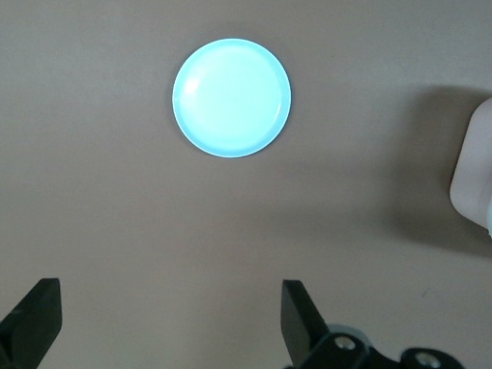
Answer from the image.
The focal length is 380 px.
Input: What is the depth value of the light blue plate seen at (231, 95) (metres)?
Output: Around 0.601 m
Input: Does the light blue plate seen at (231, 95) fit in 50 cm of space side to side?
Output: Yes
